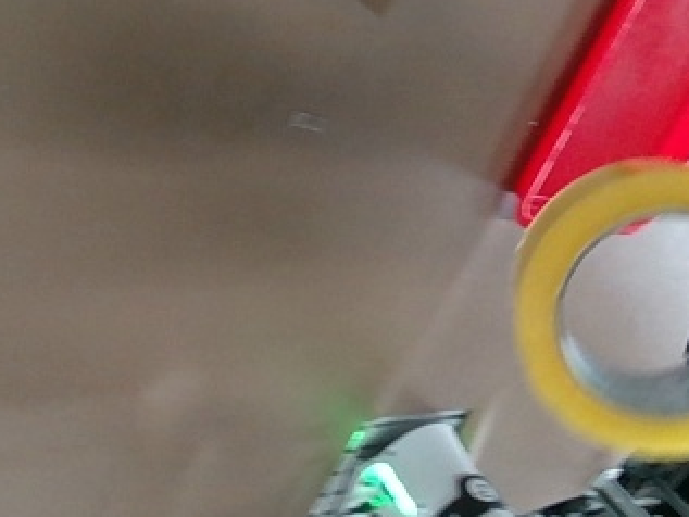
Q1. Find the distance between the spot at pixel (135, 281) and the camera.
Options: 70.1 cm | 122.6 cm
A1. 70.1 cm

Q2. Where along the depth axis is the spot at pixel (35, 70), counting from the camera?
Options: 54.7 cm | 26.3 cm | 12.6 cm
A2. 54.7 cm

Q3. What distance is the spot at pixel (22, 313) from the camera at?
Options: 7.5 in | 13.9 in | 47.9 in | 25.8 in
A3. 25.8 in

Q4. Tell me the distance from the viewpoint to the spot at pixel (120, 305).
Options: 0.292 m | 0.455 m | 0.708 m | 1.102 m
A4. 0.708 m

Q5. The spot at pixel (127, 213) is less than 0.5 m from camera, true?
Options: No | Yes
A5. No

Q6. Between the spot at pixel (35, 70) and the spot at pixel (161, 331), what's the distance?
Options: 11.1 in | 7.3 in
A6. 11.1 in

